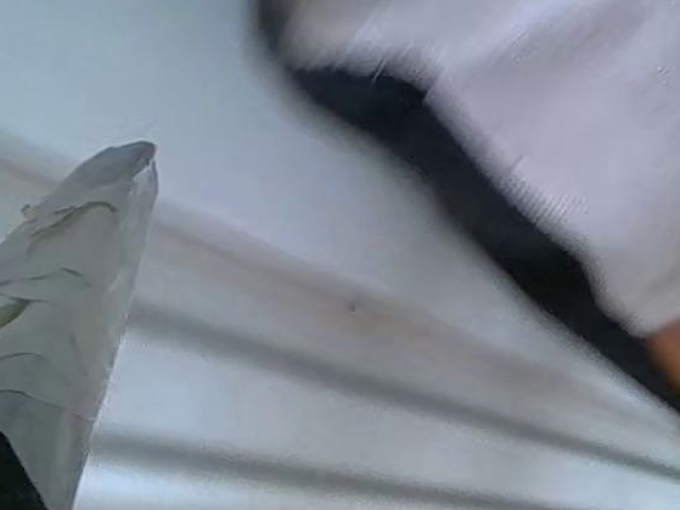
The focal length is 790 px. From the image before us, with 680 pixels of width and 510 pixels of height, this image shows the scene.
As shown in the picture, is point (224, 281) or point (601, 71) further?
point (224, 281)

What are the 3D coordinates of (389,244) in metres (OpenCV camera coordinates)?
(0.021, -0.005, 0.343)

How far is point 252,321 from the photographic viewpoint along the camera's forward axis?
0.301 meters

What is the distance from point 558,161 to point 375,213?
124 mm

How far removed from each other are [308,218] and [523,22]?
0.145m

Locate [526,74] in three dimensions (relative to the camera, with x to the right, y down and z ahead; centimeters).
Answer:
(4.6, -4.5, 19.5)

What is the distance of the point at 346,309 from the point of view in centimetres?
33.4

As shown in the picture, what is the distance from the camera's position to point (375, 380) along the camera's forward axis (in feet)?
1.160

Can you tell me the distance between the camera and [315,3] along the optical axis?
16.3 centimetres

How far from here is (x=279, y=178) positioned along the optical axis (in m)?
0.296

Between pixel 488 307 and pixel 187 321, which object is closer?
pixel 187 321

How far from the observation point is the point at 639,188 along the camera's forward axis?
232 mm

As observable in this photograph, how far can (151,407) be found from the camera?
277 mm

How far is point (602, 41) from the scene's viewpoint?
193 mm

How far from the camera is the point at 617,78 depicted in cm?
20.3

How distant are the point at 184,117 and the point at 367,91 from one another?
0.087m

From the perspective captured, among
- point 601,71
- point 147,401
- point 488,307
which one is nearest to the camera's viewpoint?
point 601,71

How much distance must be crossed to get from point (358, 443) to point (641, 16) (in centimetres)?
22.4

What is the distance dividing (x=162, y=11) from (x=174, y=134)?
3.9 cm

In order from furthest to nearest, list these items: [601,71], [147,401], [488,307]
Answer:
[488,307] → [147,401] → [601,71]

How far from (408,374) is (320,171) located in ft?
0.371

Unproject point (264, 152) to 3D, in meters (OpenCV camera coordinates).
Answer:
(-0.027, -0.037, 0.289)

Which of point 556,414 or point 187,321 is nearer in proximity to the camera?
point 187,321
